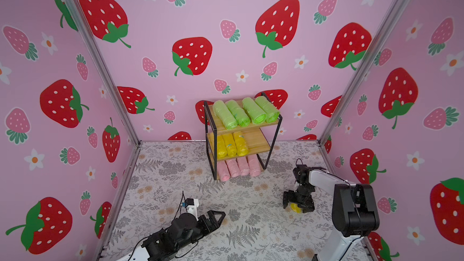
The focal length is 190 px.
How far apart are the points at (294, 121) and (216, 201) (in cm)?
65.3
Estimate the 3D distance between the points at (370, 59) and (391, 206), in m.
0.631
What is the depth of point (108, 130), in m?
0.960
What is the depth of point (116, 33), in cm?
80.2
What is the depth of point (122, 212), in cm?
94.0
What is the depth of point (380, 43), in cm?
80.4
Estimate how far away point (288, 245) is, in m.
0.841
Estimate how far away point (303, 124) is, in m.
1.173
